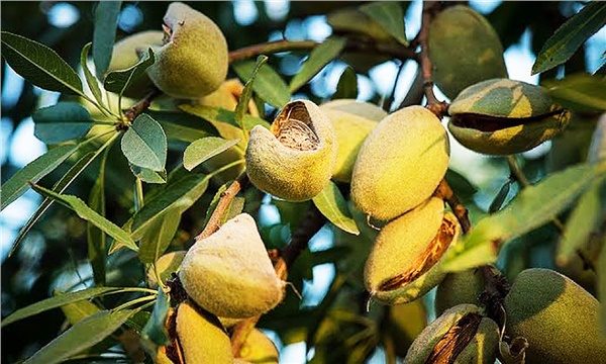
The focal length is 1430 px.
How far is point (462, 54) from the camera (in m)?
0.559
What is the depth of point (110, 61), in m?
0.550
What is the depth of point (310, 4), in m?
0.694
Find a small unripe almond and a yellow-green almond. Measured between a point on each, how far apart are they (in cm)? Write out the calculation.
Small unripe almond: at (400, 163), depth ≈ 47.1 cm
Yellow-green almond: at (505, 116), depth ≈ 47.6 cm
Gap in the image plane ≈ 3.9 cm
Depth gap = 47.6 - 47.1 = 0.5 cm
Straight-line distance = sqrt(gap in the image plane^2 + depth gap^2) = sqrt(3.9^2 + 0.5^2) = 3.9 cm
